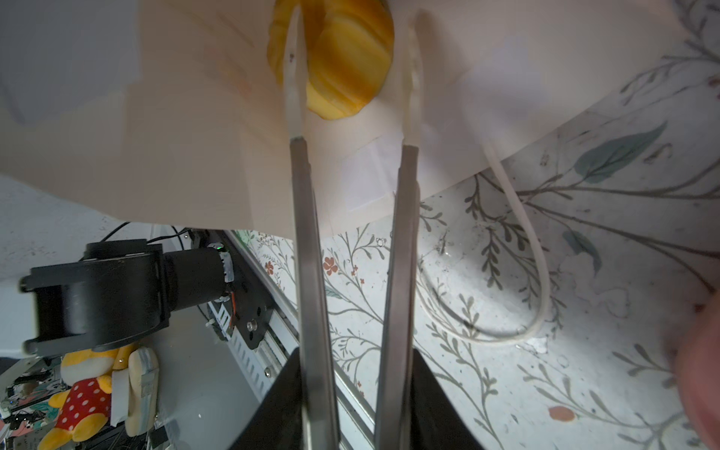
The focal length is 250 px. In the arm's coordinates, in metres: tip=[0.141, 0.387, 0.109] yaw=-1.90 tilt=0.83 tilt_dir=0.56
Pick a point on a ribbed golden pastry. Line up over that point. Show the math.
Ribbed golden pastry: pixel (342, 70)
Where the gripper would land: (443, 304)
Error right in the picture: about -0.036 m
Error up in the picture: about 0.131 m
Picture right, in the arm's axes = (cos(yaw), sin(yaw)) = (cos(-1.90), sin(-1.90)) = (-0.323, -0.946)
Picture up, in the arm's axes = (-sin(yaw), cos(yaw)) = (0.946, -0.323)
Move = error right * picture right + error up * picture up = -0.036 * (-0.323, -0.946) + 0.131 * (0.946, -0.323) = (0.136, -0.008) m
Target = tip + move = (0.141, 0.387) + (0.136, -0.008) = (0.277, 0.379) m
Distance to move = sqrt(0.136^2 + (-0.008)^2) = 0.136 m
Lined up before the move (within 0.02 m)? 0.136 >= 0.02, so no
